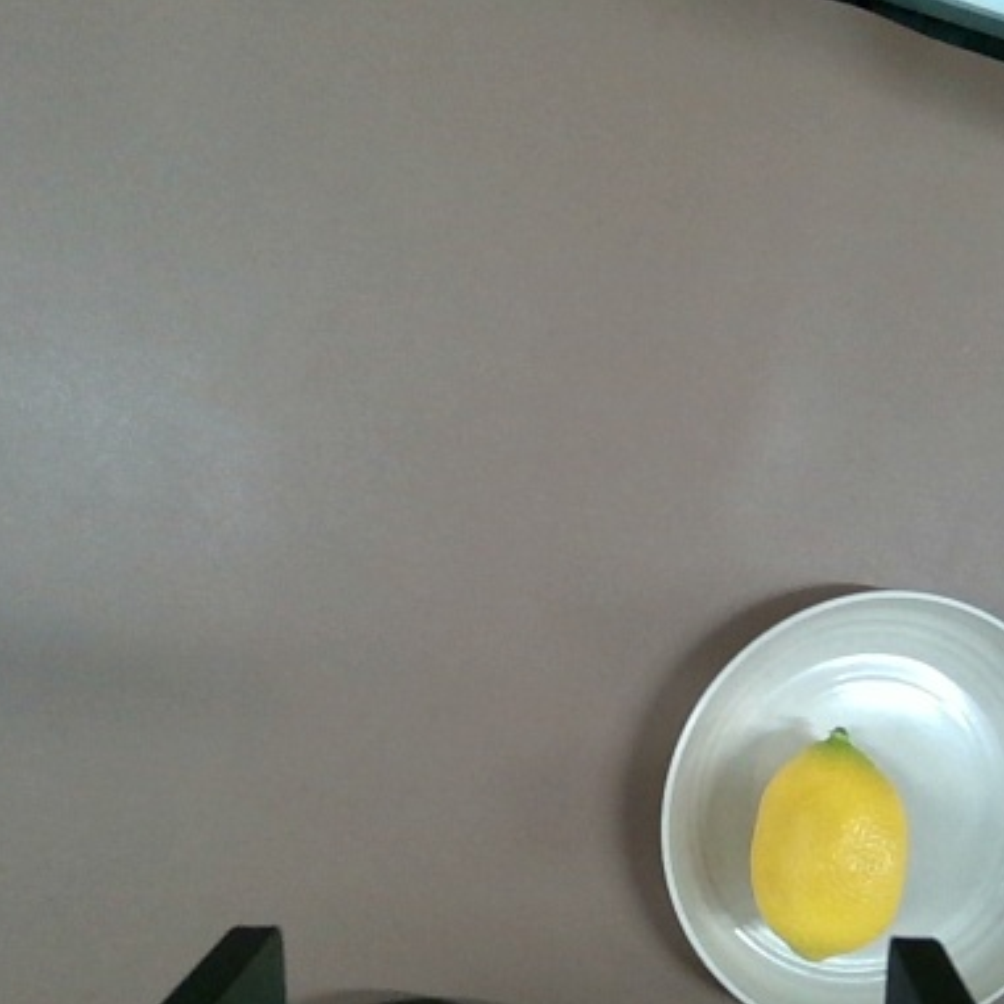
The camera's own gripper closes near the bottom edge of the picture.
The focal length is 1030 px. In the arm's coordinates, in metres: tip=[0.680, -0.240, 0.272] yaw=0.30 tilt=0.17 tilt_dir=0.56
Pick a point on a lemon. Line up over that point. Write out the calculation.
Lemon: pixel (828, 857)
Spot straight below the gripper: (522, 719)
Offset right in the image ≈ 0.114 m
Offset up in the image ≈ -0.049 m
Image right, in the arm's axes = (cos(yaw), sin(yaw)) = (cos(0.30), sin(0.30)) = (0.955, 0.296)
Image up, in the arm's axes = (-sin(yaw), cos(yaw)) = (-0.296, 0.955)
Move = offset right * image right + offset up * image up = 0.114 * (0.955, 0.296) + (-0.049) * (-0.296, 0.955) = (0.123, -0.013) m
Target = tip + move = (0.680, -0.240) + (0.123, -0.013) = (0.803, -0.253) m
Distance to move = sqrt(0.123^2 + (-0.013)^2) = 0.124 m
Lined up already (within 0.02 m)? 0.124 >= 0.02, so no
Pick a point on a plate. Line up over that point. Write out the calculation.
Plate: pixel (944, 694)
Spot straight below the gripper: (522, 719)
Offset right in the image ≈ 0.185 m
Offset up in the image ≈ 0.006 m
Image right, in the arm's axes = (cos(yaw), sin(yaw)) = (cos(0.30), sin(0.30)) = (0.955, 0.296)
Image up, in the arm's axes = (-sin(yaw), cos(yaw)) = (-0.296, 0.955)
Move = offset right * image right + offset up * image up = 0.185 * (0.955, 0.296) + 0.006 * (-0.296, 0.955) = (0.175, 0.060) m
Target = tip + move = (0.680, -0.240) + (0.175, 0.060) = (0.855, -0.180) m
Distance to move = sqrt(0.175^2 + 0.060^2) = 0.185 m
Lined up already (within 0.02 m)? 0.185 >= 0.02, so no
